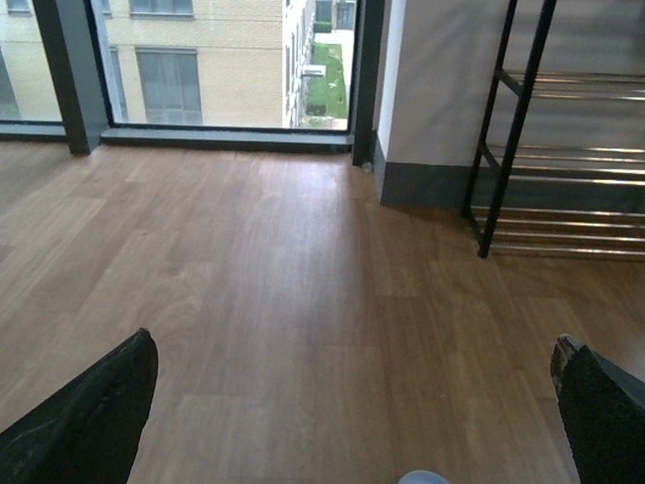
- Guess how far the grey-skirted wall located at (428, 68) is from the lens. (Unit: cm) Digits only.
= 107.8
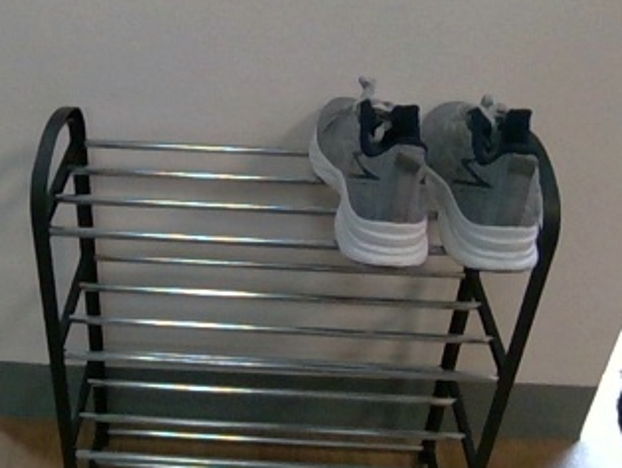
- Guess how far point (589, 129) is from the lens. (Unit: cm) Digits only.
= 86.3
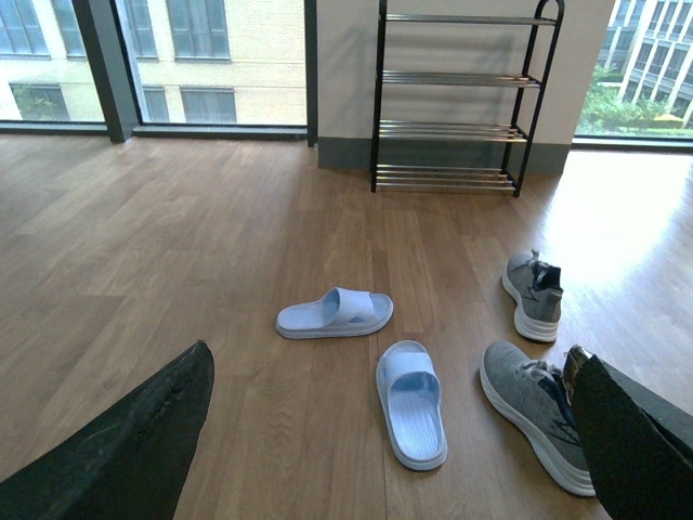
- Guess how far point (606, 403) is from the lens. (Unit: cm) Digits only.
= 8.4
